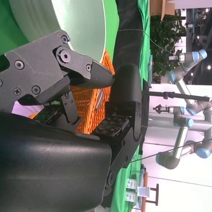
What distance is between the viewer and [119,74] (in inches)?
5.39

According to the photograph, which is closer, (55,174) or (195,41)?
(55,174)

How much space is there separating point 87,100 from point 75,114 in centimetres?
17.5

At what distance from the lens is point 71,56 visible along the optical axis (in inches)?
4.35

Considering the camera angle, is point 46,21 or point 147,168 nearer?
point 46,21

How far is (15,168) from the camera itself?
0.06 meters

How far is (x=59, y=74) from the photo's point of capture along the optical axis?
0.342ft

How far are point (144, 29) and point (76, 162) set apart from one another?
1.18 m

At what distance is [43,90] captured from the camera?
0.10 m

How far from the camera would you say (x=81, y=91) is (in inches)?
14.54

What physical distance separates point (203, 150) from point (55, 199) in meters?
1.74

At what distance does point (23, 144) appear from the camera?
2.70 inches

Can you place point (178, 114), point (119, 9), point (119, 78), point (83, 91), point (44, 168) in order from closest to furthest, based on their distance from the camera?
1. point (44, 168)
2. point (119, 78)
3. point (83, 91)
4. point (119, 9)
5. point (178, 114)

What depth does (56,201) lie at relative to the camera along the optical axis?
0.08 meters

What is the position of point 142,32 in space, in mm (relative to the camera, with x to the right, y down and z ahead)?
(233, -463, 1073)

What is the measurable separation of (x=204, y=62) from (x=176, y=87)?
4040mm

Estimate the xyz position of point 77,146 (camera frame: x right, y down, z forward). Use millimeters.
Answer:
(-14, 20, 86)

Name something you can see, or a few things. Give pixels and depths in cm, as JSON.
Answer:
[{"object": "bowl", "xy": [72, 26], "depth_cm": 32.6}]
